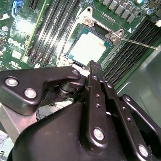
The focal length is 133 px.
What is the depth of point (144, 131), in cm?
10.2
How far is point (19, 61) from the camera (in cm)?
22.1
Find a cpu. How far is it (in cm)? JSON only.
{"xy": [87, 47], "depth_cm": 19.7}
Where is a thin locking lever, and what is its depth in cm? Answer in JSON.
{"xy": [139, 43], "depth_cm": 19.9}
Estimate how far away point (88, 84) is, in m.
0.11
